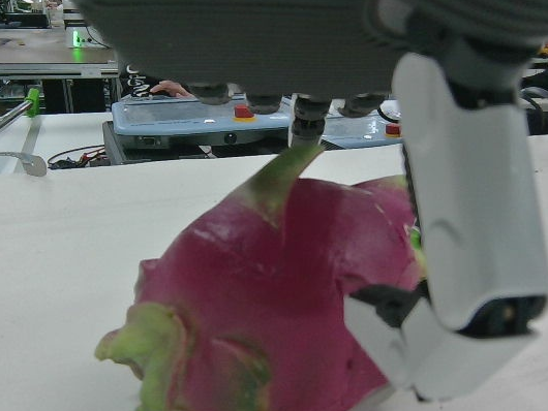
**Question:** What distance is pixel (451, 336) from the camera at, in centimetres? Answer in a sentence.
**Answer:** The z-distance from the camera to pixel (451, 336) is 8.0 cm.

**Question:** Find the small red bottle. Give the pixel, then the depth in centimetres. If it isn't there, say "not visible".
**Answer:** not visible

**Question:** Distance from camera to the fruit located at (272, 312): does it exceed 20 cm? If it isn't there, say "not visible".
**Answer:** nope

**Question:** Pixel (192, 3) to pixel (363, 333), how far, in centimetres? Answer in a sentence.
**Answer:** distance from pixel (192, 3) to pixel (363, 333) is roughly 8.1 cm

